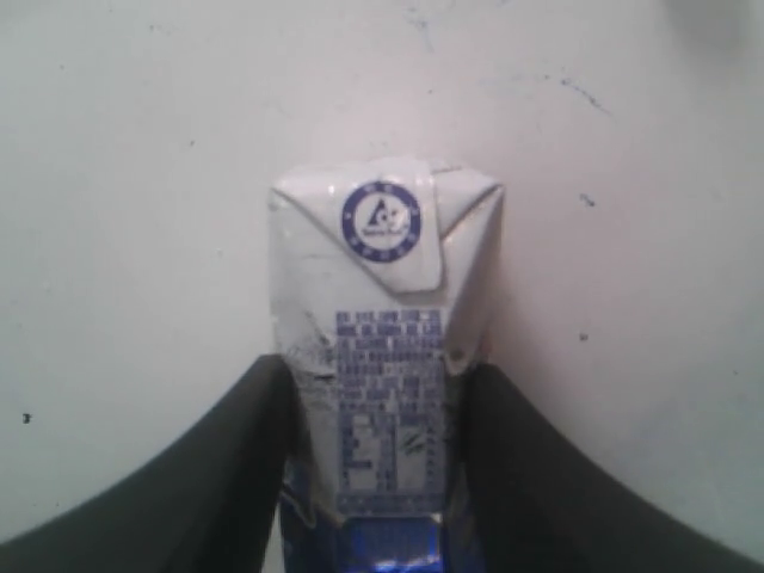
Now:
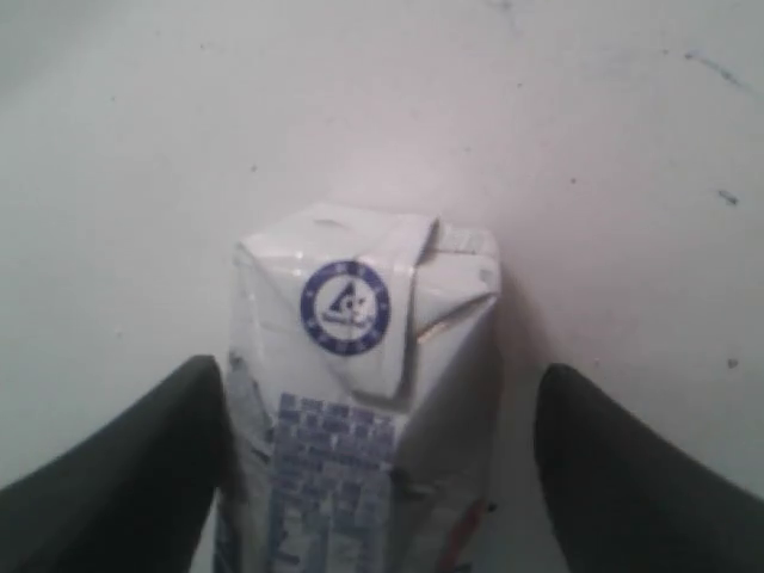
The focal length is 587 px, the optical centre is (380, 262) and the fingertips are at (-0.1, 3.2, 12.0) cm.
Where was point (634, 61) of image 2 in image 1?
[522, 82]
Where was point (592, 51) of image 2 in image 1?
[491, 71]
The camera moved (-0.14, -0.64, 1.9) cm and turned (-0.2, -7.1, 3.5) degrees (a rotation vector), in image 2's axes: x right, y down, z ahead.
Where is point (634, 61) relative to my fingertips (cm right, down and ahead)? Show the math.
Same point in image 1: (522, 82)
Lens distortion: small
Corrected for the turn = (522, 82) rotated by (0.2, 7.1, -3.5) degrees = (590, 62)
Disparity in x = 590 - 634 = -44 px
Pixels from centre = 590 - 380 = 210 px
Depth = (focal length × move right - pixels from centre × move ahead) / disparity = (587 × (-0.14) - 210 × 1.9) / (-44) = (-82.18 - 399) / (-44) = -481.18 / (-44) = 10.9 cm
Right of the camera = (x - centre x) × depth / focal length = (634 - 380) × 10.9 / 587 = 4.7 cm
Down from the camera = (y - centre y) × depth / focal length = (61 - 262) × 10.9 / 587 = -3.7 cm
From the fingertips = (right, down, depth) - fingertips = (4.7, -3.7, 10.9) - (-0.1, 3.2, 12.0) = (4.8, -6.9, -1.1) cm
If I closed now, would that point be between the fingertips? no
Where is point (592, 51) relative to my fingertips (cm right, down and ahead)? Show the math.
Same point in image 1: (491, 71)
Lens distortion: small
Corrected for the turn = (491, 71) rotated by (0.2, 7.1, -3.5) degrees = (556, 54)
Disparity in x = 556 - 592 = -36 px
Pixels from centre = 556 - 380 = 176 px
Depth = (focal length × move right - pixels from centre × move ahead) / disparity = (587 × (-0.14) - 176 × 1.9) / (-36) = (-82.18 - 334.4) / (-36) = -416.58 / (-36) = 11.6 cm
Right of the camera = (x - centre x) × depth / focal length = (592 - 380) × 11.6 / 587 = 4.2 cm
Down from the camera = (y - centre y) × depth / focal length = (51 - 262) × 11.6 / 587 = -4.2 cm
From the fingertips = (right, down, depth) - fingertips = (4.2, -4.2, 11.6) - (-0.1, 3.2, 12.0) = (4.3, -7.4, -0.4) cm
If I closed now, would that point be between the fingertips? no
